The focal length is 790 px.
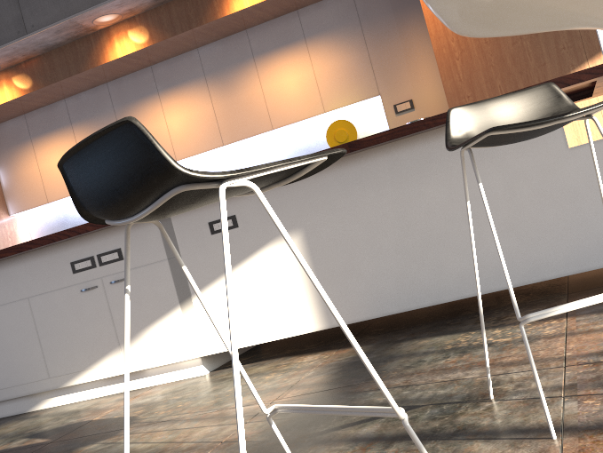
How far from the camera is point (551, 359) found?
2535mm

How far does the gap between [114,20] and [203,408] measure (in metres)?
4.20

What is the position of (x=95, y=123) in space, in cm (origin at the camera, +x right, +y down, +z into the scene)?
(-193, -97, 734)

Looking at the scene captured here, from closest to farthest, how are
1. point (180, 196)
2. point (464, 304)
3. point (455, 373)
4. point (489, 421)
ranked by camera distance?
point (180, 196)
point (489, 421)
point (455, 373)
point (464, 304)

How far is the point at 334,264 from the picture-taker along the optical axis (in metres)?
3.91

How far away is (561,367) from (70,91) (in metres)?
5.88

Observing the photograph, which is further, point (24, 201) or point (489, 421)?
point (24, 201)

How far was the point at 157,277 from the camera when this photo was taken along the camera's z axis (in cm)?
423

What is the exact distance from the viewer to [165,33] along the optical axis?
21.1 feet

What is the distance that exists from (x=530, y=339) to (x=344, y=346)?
1.21 m

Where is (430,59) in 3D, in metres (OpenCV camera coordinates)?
(1.02, -1.33, 6.31)

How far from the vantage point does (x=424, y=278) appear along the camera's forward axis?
12.4 feet

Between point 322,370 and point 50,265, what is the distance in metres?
1.89

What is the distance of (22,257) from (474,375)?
2920mm

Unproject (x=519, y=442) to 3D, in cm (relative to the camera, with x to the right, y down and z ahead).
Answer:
(50, 50, 182)

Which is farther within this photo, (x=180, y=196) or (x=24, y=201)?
(x=24, y=201)

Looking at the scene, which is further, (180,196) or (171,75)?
(171,75)

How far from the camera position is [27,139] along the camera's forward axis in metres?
7.60

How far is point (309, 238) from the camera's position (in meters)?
3.94

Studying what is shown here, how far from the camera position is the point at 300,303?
3981 millimetres

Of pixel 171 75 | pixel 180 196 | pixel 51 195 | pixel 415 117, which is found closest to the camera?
pixel 180 196

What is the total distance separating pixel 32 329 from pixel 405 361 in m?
2.41

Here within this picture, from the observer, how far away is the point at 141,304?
4278mm
